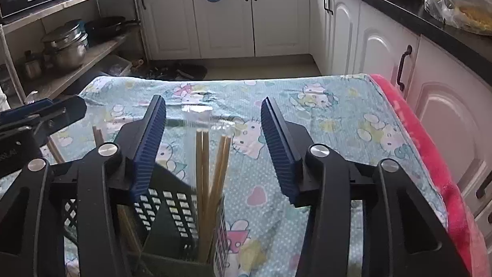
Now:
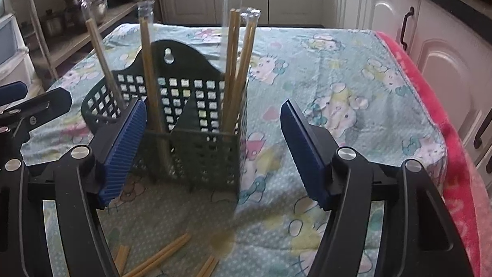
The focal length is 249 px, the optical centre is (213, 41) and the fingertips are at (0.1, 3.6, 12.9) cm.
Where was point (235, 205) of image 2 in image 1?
out of view
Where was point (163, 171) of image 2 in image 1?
[140, 267]
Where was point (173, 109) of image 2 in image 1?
[144, 211]
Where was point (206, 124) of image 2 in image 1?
[183, 229]
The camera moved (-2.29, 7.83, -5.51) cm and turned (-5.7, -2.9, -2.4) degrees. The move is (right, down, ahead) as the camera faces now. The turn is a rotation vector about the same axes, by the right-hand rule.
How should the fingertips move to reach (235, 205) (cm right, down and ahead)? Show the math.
Same point in image 1: out of view, so can't triangulate
Estimated depth ~ 23.5 cm
Right of the camera ~ 2.4 cm
Down from the camera ~ 18.4 cm
Offset = (right, down, depth) - fingertips = (2.4, 18.4, 23.5) - (0.1, 3.6, 12.9) = (2.3, 14.8, 10.6) cm
Between the fingers? no
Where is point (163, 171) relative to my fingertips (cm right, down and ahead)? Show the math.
Same point in image 1: (140, 267)
Lens distortion: too large to triangulate
Estimated depth ~ 26.2 cm
Right of the camera ~ -5.9 cm
Down from the camera ~ 15.3 cm
Offset = (right, down, depth) - fingertips = (-5.9, 15.3, 26.2) - (0.1, 3.6, 12.9) = (-6.0, 11.7, 13.3) cm
Between the fingers? no
